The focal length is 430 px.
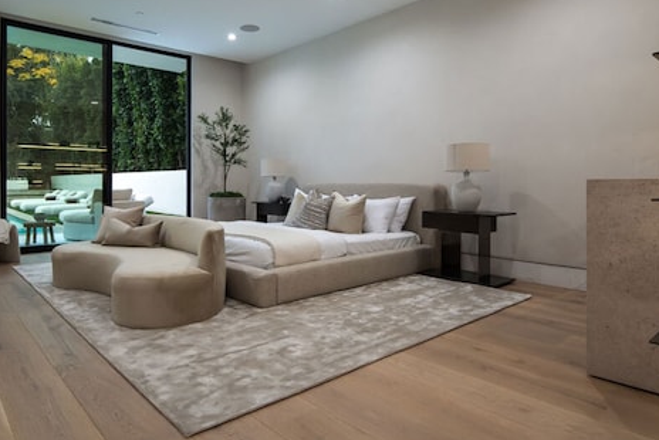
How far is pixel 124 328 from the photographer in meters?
2.70

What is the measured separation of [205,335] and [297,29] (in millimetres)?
4614

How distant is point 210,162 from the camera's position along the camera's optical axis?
7082mm

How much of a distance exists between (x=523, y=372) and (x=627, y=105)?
2.71m

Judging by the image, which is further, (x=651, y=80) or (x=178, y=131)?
(x=178, y=131)

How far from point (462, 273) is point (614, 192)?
8.38 ft

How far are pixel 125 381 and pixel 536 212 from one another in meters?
3.80

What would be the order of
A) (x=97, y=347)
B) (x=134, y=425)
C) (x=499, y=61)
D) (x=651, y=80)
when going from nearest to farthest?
(x=134, y=425) < (x=97, y=347) < (x=651, y=80) < (x=499, y=61)

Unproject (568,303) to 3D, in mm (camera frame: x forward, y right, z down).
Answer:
(3667, 1882, 652)

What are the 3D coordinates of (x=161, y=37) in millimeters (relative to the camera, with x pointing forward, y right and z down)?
(5955, -2434, -2633)

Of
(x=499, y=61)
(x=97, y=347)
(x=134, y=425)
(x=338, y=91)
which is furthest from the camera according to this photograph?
(x=338, y=91)

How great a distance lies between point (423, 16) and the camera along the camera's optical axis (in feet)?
16.5

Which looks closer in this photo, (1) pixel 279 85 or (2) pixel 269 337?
(2) pixel 269 337

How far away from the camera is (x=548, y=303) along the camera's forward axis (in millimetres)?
3659

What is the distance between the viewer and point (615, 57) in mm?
3822

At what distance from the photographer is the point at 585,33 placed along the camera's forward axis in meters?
3.96

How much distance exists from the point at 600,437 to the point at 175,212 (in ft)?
20.9

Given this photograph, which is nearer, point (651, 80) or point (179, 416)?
point (179, 416)

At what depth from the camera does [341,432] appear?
1702 mm

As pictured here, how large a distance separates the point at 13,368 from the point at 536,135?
14.6 ft

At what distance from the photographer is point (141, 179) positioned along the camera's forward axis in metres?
6.45

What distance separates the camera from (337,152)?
6054 mm

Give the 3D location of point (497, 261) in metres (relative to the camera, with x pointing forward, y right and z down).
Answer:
(4.62, 1.69, 0.42)
